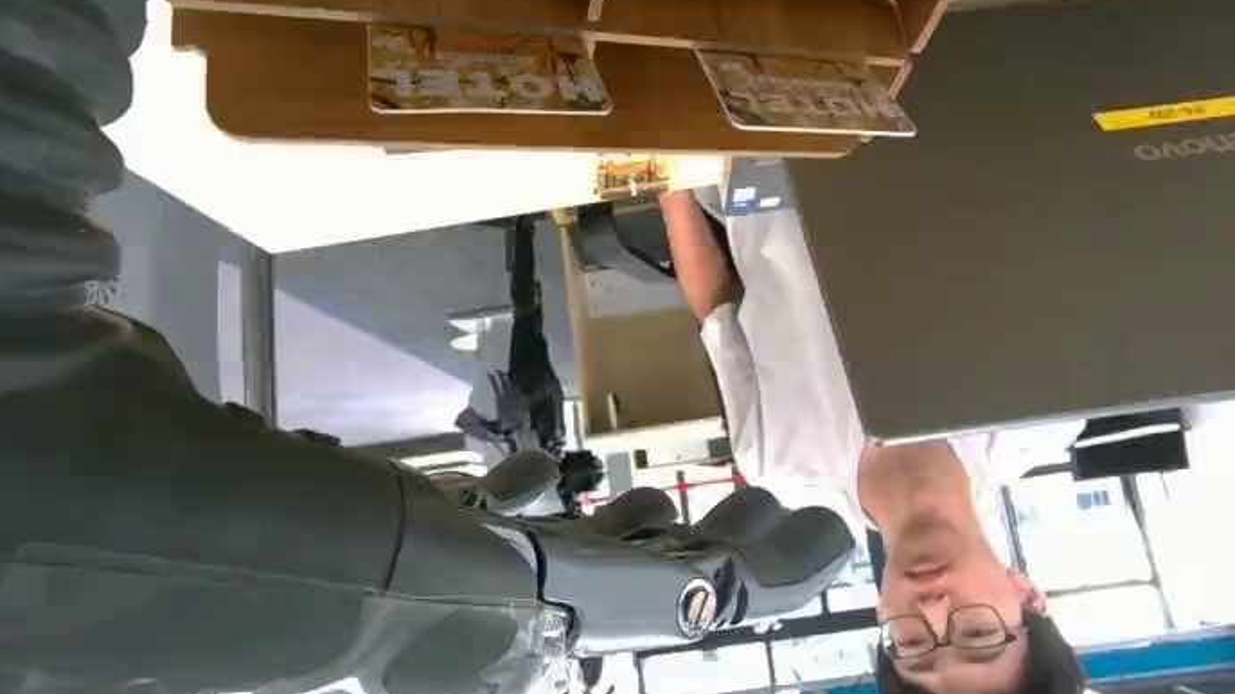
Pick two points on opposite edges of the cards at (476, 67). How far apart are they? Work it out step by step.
True size ~ 5.6 cm
Opposite edges: (367, 67), (597, 69)
Size in the image = sqrt((597 - 367)**2 + (69 - 67)**2) = 230 px
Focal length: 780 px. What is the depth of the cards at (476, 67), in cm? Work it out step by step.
Depth = focal length * true size / size in the image = 780 * 5.6 / 230 = 19.0 cm
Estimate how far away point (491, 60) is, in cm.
19.1
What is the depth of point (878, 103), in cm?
21.8
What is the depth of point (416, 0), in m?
0.19
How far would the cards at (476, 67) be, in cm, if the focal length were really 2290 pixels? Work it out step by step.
Depth = focal length * true size / size in the image = 2290 * 5.6 / 230 = 55.8 cm
